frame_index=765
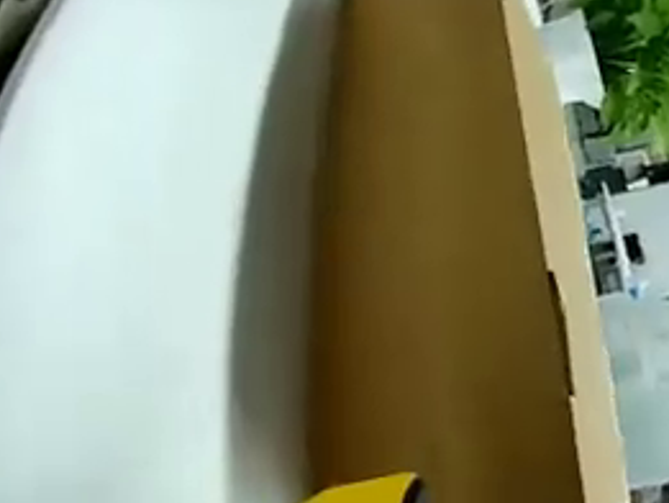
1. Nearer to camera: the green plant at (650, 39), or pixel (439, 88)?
pixel (439, 88)
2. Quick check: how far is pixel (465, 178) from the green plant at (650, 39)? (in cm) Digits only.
66.7
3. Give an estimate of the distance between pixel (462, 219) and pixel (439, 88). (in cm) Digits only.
6.7
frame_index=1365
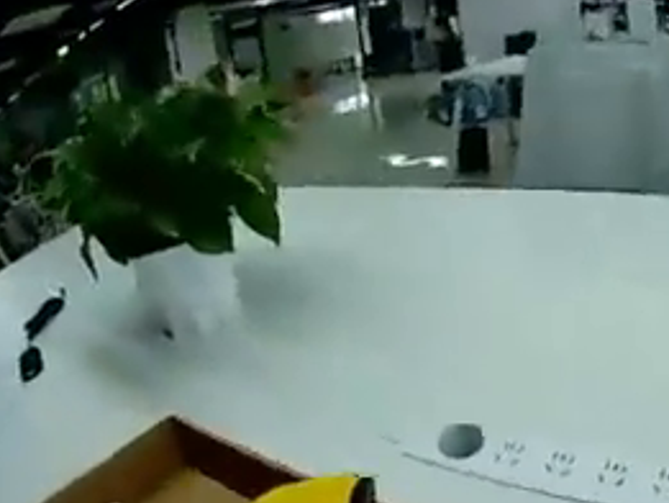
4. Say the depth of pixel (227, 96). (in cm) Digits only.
66.5
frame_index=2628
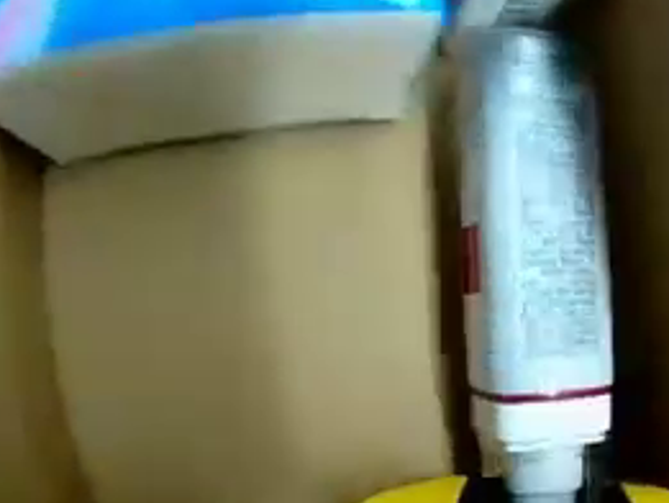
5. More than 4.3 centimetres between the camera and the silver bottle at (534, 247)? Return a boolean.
True
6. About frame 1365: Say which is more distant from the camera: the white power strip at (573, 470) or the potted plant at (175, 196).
potted plant
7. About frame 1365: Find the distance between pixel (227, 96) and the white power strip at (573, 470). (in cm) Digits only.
57.1
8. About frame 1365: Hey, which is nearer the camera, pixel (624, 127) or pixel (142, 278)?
pixel (142, 278)
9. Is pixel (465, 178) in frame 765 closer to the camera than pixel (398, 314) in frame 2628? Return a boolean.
False
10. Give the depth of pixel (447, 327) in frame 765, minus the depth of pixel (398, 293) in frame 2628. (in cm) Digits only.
5.5
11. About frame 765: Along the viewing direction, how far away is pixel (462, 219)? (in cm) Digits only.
19.5
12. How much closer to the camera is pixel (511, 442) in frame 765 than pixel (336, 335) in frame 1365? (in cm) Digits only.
49.6
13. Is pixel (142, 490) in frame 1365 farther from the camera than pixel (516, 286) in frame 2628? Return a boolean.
True
